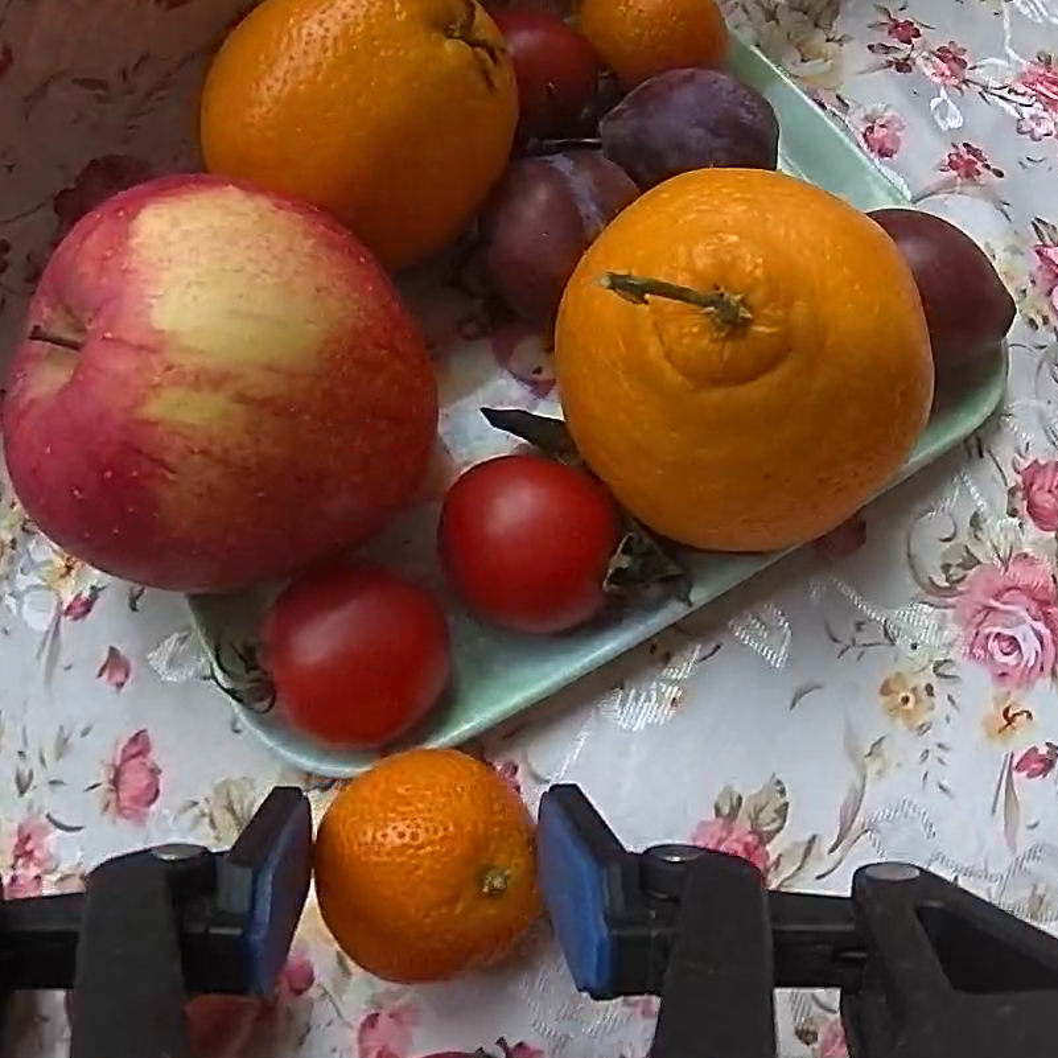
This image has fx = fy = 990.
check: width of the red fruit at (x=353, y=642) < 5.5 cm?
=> Yes.
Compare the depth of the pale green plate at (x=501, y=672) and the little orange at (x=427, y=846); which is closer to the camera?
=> The little orange.
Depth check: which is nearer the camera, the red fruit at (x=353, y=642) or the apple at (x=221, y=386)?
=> The apple.
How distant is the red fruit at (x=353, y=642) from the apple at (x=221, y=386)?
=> 5.2 cm.
